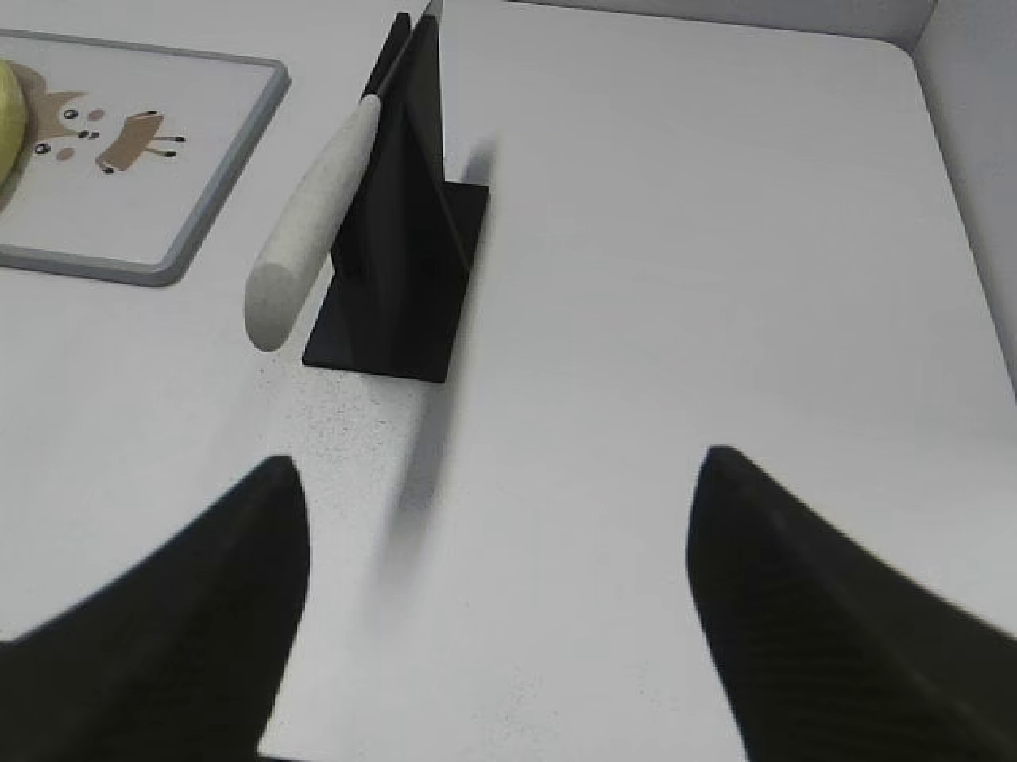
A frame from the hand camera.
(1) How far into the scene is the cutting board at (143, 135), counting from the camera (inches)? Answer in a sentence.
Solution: Looking through the camera, the cutting board at (143, 135) is about 20.4 inches away.
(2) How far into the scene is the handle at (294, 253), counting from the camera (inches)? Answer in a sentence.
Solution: Looking through the camera, the handle at (294, 253) is about 10.4 inches away.
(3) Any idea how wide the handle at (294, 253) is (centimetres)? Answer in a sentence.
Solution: In reality, the handle at (294, 253) is 2.0 centimetres wide.
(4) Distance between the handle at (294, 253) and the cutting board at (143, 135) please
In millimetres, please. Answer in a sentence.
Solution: Measured point to point, the handle at (294, 253) and the cutting board at (143, 135) are 324 millimetres apart.
